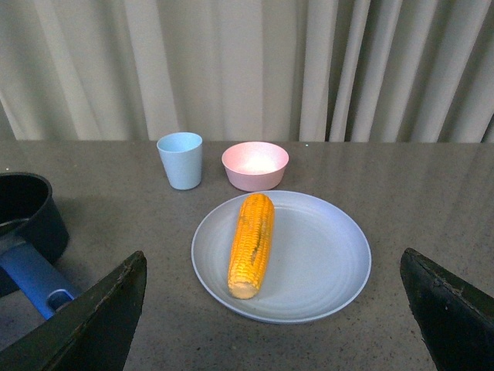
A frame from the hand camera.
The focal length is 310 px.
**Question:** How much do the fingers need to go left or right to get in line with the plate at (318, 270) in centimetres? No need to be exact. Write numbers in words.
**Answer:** right: eight centimetres

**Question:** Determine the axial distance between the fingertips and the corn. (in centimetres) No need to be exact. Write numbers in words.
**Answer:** twenty-one centimetres

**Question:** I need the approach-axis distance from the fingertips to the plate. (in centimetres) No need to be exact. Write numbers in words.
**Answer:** twenty-one centimetres

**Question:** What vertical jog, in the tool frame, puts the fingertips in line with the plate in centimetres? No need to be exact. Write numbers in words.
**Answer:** down: twenty-one centimetres

